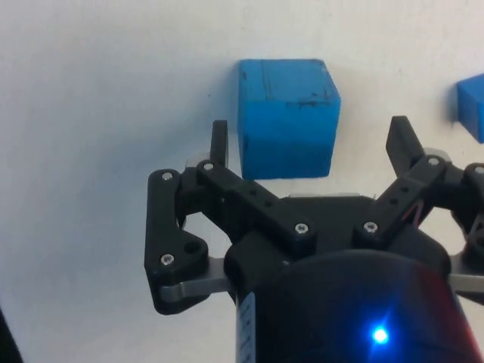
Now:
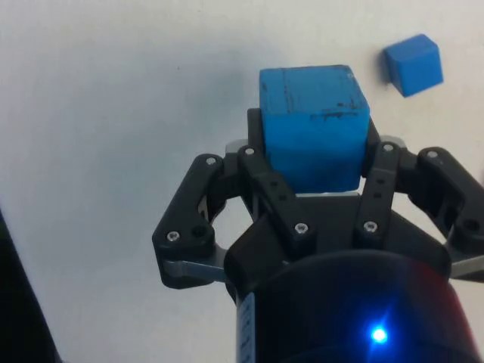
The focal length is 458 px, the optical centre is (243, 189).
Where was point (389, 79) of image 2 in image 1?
[457, 117]
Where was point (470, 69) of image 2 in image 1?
out of view
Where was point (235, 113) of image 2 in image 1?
hidden
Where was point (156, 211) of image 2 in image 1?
hidden
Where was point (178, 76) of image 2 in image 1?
[210, 102]
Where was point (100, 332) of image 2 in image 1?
out of view
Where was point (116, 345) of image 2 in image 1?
out of view
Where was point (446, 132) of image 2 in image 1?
out of view
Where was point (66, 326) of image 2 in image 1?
out of view
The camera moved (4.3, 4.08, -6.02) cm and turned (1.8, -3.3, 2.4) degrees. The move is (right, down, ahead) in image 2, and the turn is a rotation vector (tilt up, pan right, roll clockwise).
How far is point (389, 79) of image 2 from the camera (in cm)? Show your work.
Same point in image 1: (457, 117)
Lens distortion: small
Without the rotation = (457, 117) rotated by (-1.8, 3.3, -2.4) degrees = (486, 120)
Disparity in x = 486 - 389 = 97 px
Pixels from centre = 486 - 243 = 243 px
Depth = (focal length · move right - pixels from centre · move ahead) / disparity = (458 · 4.3 - 243 · (-6.02)) / 97 = (1969.4 - (-1462.86)) / 97 = 3432.26 / 97 = 35.4 cm
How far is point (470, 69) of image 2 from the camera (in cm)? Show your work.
Same point in image 1: out of view, so can't triangulate
Depth ≈ 35.1 cm
